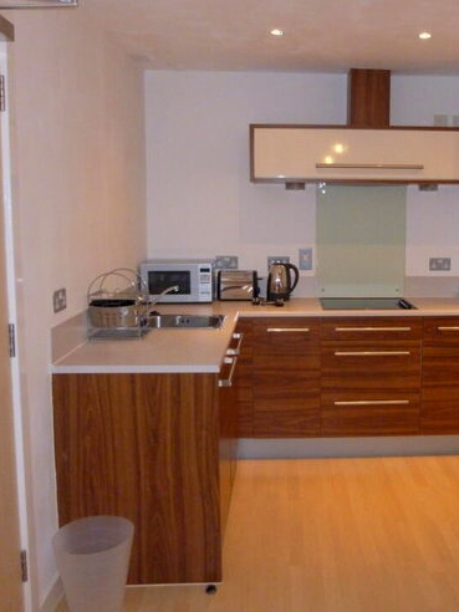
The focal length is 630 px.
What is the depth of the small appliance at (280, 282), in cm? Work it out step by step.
Edge pixels: (282, 262), (282, 303)
Real size ≈ 26.5 cm
Size in pixels = 303 − 262 = 41 px
Depth = focal length × real size / size in pixels = 630 × 26.5 / 41 = 407.2 cm
